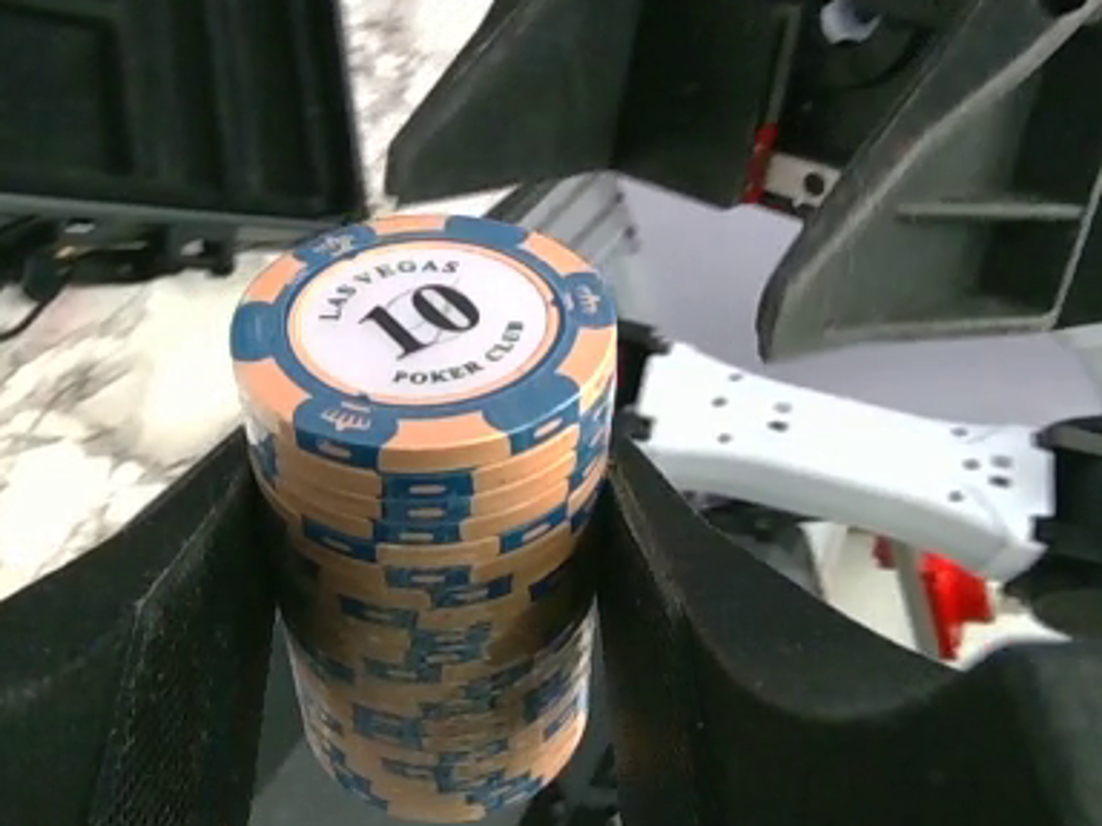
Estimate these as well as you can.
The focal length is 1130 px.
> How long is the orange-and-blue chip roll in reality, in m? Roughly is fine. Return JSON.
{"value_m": 0.08}
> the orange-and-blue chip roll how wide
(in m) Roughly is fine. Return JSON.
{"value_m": 0.03}
